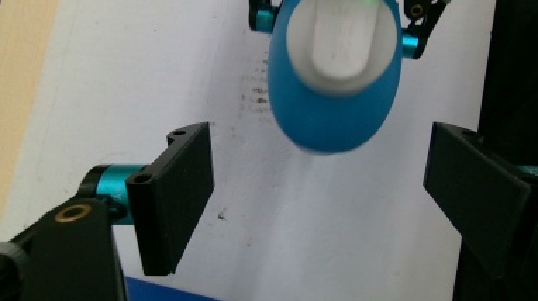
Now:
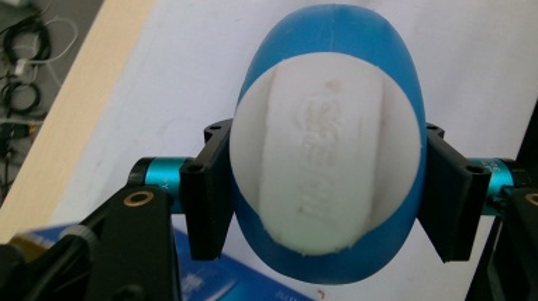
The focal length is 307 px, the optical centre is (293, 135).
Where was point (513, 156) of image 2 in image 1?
[475, 123]
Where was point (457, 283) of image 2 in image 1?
[443, 265]
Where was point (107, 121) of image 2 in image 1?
[27, 175]
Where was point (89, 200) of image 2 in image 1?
hidden
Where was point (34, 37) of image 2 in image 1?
out of view
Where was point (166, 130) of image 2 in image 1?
hidden
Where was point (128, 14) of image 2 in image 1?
[26, 45]
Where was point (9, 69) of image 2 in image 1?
out of view
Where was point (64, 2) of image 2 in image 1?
out of view
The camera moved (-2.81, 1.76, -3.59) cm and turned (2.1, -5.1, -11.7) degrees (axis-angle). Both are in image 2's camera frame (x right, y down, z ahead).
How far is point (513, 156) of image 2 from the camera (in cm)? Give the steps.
Same point in image 1: (475, 123)
Lens distortion: small
Corrected for the turn = (475, 123) rotated by (-2.1, 5.1, 11.7) degrees = (512, 176)
Parallax in y = 176 - 156 = 20 px
Pixels from centre = 176 - 135 = 41 px
Depth = (focal length · move down - pixels from centre · move ahead) / parallax = (307 · 1.76 - 41 · (-3.59)) / 20 = (540.32 - (-147.19)) / 20 = 687.51 / 20 = 34.4 cm
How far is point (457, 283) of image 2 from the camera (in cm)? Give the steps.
Same point in image 1: (443, 265)
Lens distortion: small
Corrected for the turn = (443, 265) rotated by (-2.1, 5.1, 11.7) degrees = (448, 317)
Parallax in y = 317 - 283 = 34 px
Pixels from centre = 317 - 135 = 182 px
Depth = (focal length · move down - pixels from centre · move ahead) / parallax = (307 · 1.76 - 182 · (-3.59)) / 34 = (540.32 - (-653.38)) / 34 = 1193.7 / 34 = 35.1 cm
